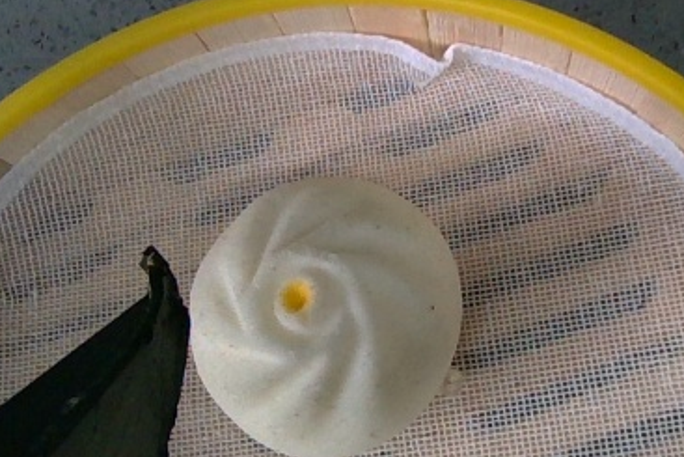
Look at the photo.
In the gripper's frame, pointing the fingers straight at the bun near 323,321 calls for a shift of 27mm left and 28mm down.
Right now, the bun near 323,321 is 49mm from the gripper tips.
